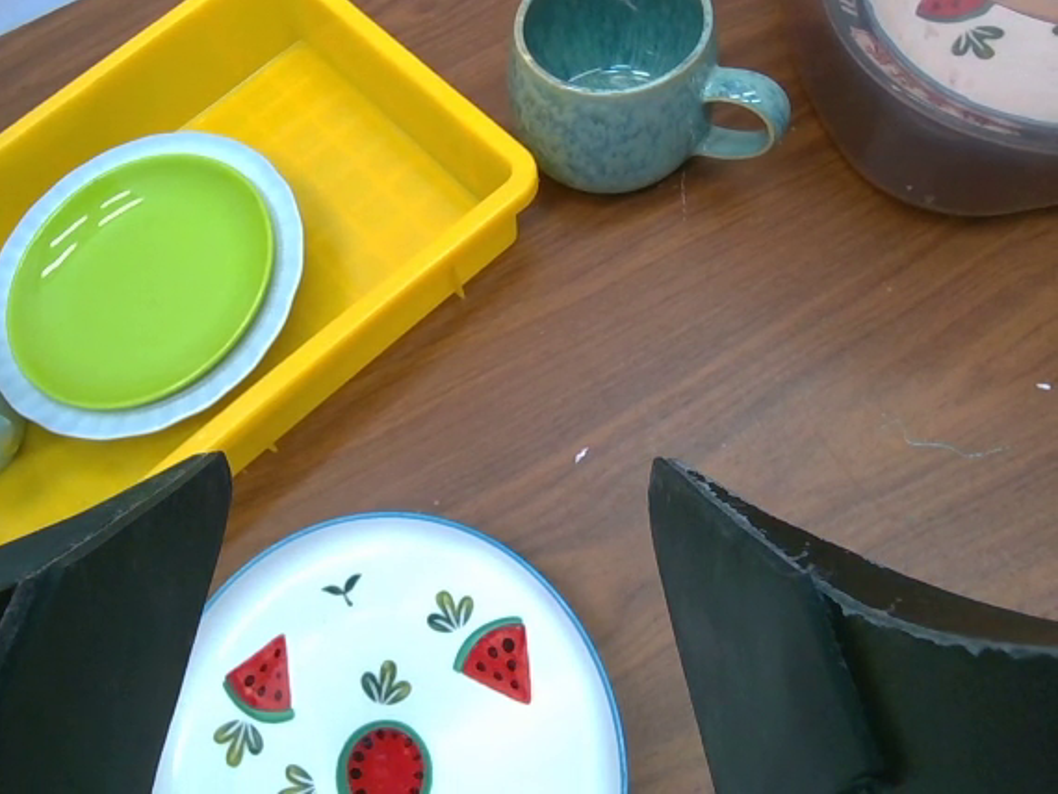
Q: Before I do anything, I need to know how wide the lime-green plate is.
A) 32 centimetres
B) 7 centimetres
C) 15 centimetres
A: C)
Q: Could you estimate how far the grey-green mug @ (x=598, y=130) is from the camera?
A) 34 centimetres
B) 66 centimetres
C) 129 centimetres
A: A)
